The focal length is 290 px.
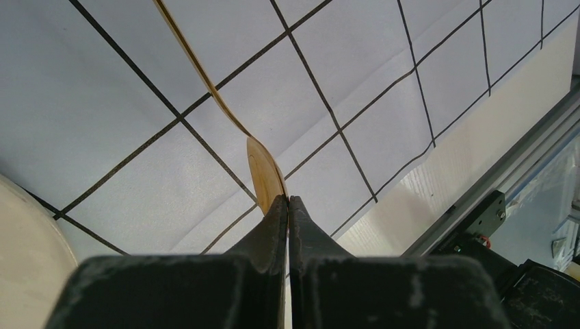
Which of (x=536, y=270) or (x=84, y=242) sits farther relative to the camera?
(x=536, y=270)

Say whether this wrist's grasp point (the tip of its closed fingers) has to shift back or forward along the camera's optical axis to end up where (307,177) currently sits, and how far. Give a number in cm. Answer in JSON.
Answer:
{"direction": "forward", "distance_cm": 7.8}

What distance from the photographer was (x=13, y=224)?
142 millimetres

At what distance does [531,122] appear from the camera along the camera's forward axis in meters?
0.365

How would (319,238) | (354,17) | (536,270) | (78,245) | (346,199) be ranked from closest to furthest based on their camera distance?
(319,238) → (78,245) → (354,17) → (346,199) → (536,270)

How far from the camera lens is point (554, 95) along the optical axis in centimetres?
36.5

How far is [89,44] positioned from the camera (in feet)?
0.442

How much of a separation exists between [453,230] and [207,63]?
35.1 cm

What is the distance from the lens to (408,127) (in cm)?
26.0

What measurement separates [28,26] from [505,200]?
507mm

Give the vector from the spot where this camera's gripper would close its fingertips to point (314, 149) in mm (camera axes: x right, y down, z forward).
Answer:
(19, -29, 71)

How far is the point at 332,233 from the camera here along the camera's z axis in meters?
0.267

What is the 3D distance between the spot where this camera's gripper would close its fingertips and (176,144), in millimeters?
75

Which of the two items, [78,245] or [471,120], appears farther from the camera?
[471,120]

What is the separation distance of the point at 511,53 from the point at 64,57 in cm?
36.2

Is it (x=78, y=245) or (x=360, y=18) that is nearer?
(x=78, y=245)

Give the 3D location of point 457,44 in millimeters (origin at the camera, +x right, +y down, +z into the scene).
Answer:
(141, -102, 248)

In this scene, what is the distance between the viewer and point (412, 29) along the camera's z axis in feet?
0.718

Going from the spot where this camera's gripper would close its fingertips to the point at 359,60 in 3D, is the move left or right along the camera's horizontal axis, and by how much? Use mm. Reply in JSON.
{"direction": "right", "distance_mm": 50}

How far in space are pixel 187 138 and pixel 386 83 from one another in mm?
154

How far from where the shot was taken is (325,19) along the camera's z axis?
0.184 m

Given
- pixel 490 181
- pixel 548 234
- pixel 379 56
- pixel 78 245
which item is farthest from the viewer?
pixel 548 234

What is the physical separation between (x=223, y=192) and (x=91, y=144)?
81 mm

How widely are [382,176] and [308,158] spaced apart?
88mm

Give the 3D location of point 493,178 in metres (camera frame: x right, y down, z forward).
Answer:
(0.260, 0.017, 0.374)

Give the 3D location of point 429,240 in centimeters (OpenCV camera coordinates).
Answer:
(16.7, 9.1, 35.2)

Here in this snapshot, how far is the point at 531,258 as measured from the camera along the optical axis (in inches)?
22.25
